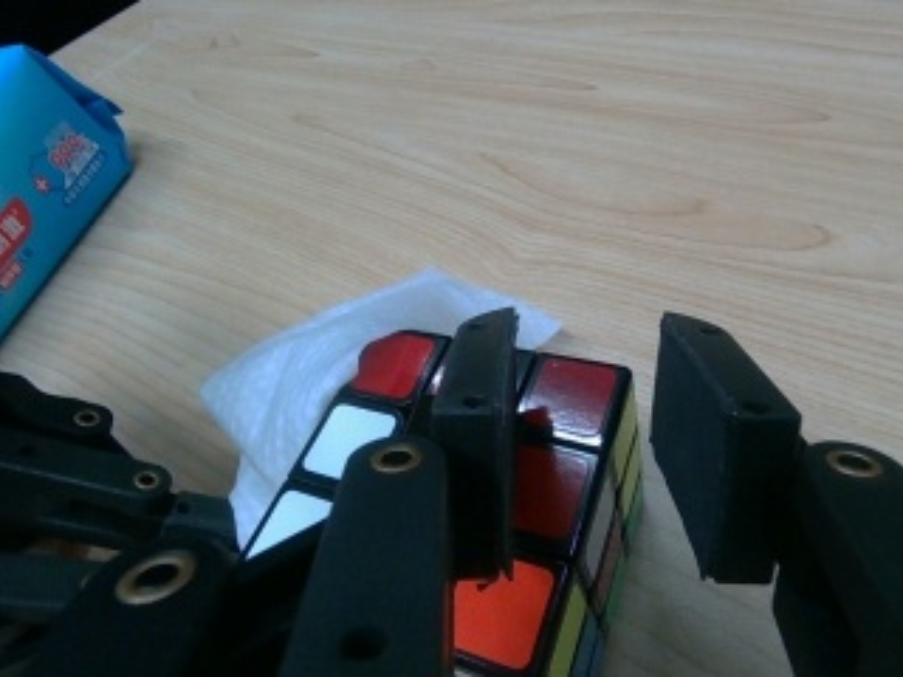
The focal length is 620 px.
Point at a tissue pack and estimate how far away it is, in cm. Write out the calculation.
Position in the image: (32, 153)
Endpoints: (29, 49), (29, 300)
Apparent span = 300 - 49 = 251 px
Physical span ≈ 10.8 cm
Depth = focal length × physical span / apparent span = 620 × 10.8 / 251 = 26.7 cm
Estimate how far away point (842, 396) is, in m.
0.162
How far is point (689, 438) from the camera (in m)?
0.085
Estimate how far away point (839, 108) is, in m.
0.234
